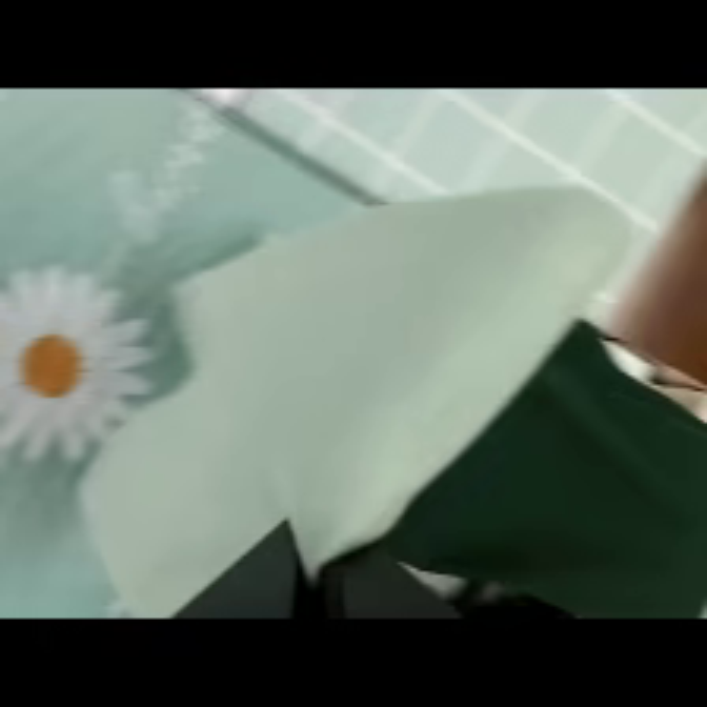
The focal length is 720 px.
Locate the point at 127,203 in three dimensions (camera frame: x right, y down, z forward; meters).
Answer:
(-0.114, -0.122, 0.462)

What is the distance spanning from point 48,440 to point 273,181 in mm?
223

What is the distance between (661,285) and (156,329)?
0.334 metres

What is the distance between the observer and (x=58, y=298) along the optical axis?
467mm

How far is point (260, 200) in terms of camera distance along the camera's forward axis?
46.4cm

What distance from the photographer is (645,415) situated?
1.594 ft

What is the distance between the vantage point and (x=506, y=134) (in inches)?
18.45

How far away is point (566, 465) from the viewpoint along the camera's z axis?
48.2 cm

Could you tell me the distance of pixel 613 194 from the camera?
47.4cm

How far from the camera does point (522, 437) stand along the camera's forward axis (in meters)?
0.480

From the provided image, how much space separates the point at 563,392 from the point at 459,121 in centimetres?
19.0

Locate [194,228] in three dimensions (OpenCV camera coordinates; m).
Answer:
(-0.072, -0.106, 0.464)

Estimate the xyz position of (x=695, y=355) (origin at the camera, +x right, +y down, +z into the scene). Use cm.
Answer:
(26.0, -2.6, 48.6)

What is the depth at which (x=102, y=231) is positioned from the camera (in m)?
0.464

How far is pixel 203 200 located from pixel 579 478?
30.7 cm

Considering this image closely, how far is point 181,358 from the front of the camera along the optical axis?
18.57 inches

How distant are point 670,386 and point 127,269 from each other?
0.368 metres

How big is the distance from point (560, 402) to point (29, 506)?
0.358 meters
